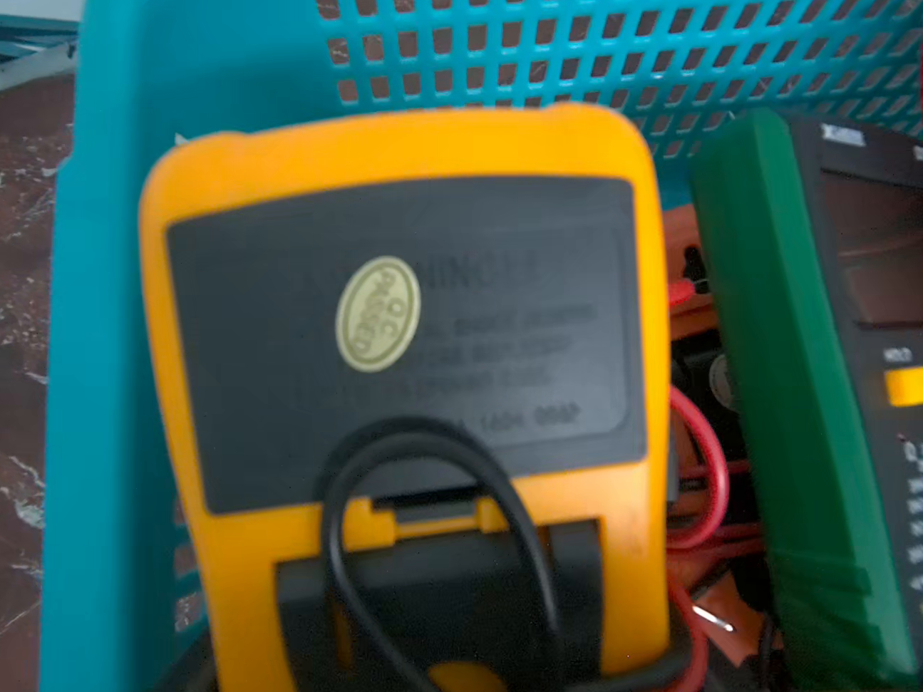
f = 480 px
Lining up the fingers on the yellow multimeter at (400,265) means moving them 0.006 m left and 0.069 m up.
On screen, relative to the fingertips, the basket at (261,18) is higher.
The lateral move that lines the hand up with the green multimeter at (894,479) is 0.094 m right.
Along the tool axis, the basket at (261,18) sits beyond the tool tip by 0.089 m.
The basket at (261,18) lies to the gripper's left.
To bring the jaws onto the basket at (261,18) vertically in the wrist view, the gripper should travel 0.100 m up.
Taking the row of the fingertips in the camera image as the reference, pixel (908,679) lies below it.
